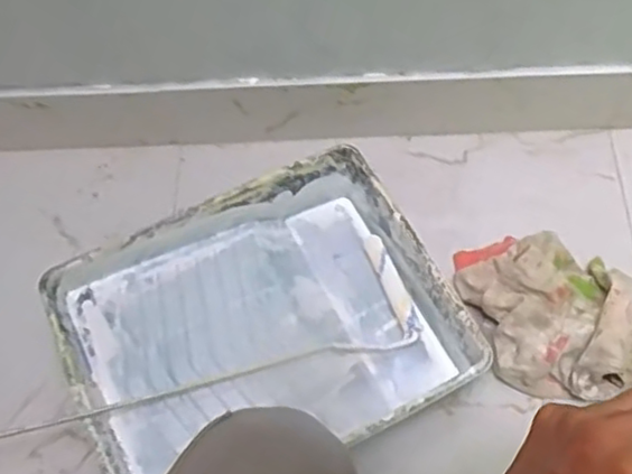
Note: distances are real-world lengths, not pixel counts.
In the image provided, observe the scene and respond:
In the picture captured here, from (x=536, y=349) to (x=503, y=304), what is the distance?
0.172ft

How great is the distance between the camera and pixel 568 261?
28.48 inches

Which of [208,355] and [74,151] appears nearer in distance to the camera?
[208,355]

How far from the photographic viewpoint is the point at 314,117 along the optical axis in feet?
2.75

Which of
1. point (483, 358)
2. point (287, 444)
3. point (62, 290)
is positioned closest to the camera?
point (287, 444)

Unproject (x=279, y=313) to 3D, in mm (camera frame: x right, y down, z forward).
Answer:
(-36, 76, 733)

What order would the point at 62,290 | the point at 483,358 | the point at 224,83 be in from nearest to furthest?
the point at 483,358
the point at 62,290
the point at 224,83

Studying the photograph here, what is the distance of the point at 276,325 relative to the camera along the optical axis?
72.6 cm

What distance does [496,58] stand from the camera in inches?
31.82

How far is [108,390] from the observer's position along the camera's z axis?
68.4cm

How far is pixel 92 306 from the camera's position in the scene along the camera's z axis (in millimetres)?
734

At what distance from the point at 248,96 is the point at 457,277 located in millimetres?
294

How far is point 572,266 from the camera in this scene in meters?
0.73

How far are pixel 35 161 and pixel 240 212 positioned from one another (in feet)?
0.85

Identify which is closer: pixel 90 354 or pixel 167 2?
pixel 90 354

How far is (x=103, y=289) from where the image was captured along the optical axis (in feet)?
2.42

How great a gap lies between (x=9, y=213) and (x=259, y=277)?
29.8 cm

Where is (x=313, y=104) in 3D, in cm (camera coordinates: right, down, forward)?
(-0.3, -14.4, 82.1)

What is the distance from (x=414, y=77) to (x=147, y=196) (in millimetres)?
328

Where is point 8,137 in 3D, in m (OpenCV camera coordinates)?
(-0.343, -0.111, 0.858)

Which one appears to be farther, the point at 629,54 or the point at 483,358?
the point at 629,54

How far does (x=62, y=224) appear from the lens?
0.85m

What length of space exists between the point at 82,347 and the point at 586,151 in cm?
57.7
